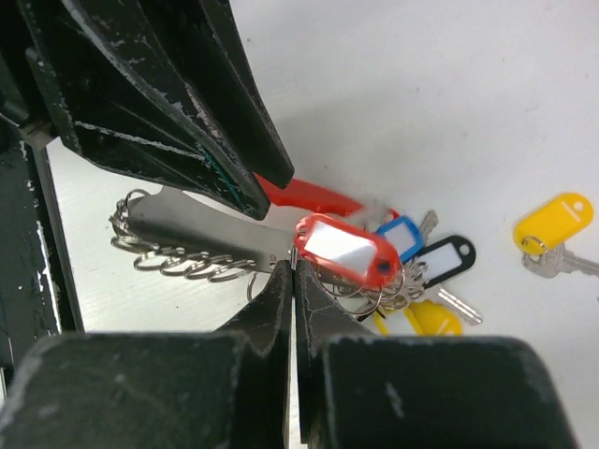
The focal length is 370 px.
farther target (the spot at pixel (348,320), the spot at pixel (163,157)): the spot at pixel (163,157)
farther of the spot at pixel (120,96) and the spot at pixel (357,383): the spot at pixel (120,96)
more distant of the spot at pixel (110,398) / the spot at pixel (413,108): the spot at pixel (413,108)
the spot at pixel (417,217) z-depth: 224 millimeters
